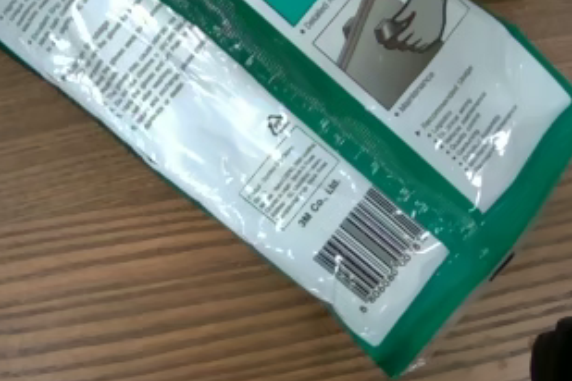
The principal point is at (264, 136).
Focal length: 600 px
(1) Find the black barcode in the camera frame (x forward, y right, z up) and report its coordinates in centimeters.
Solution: 23.1, 4.1, -4.2
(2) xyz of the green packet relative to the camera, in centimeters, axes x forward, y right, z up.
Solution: 22.5, 3.7, 0.6
